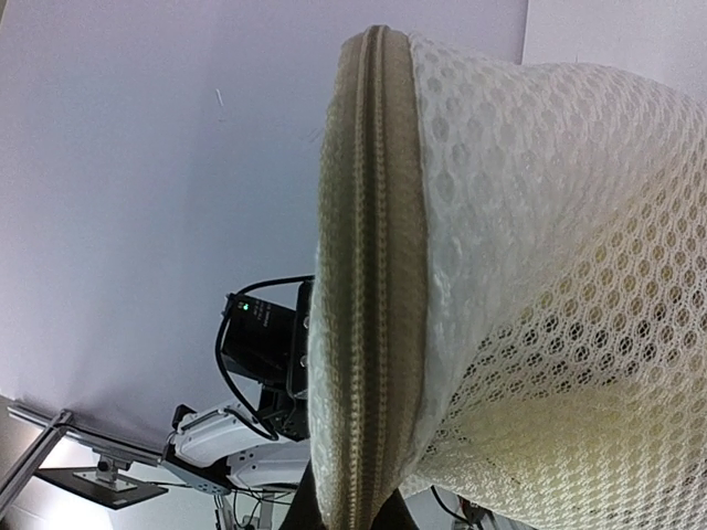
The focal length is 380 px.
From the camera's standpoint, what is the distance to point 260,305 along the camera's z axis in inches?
11.75

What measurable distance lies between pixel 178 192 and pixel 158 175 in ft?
0.14

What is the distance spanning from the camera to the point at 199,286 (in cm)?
58.0

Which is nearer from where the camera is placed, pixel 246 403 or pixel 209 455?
pixel 246 403

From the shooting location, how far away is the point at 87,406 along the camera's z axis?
2.022ft

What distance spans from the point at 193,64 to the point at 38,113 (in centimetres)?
30.3

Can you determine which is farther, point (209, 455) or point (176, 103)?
point (176, 103)

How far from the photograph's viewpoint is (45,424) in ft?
1.94

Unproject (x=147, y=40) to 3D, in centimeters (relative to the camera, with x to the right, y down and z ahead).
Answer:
(-31.5, -35.8, 47.2)

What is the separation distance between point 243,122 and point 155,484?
2.495ft

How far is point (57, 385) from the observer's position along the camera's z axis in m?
0.60

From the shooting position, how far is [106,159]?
509 millimetres

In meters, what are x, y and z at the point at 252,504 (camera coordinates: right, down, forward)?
(-0.204, 0.520, 0.700)

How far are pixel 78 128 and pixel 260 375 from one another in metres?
0.52

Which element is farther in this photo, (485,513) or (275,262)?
(275,262)

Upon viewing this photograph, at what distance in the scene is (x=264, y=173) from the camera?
0.55 metres

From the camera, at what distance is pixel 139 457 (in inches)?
25.14

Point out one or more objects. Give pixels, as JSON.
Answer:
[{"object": "bra", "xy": [597, 464]}]
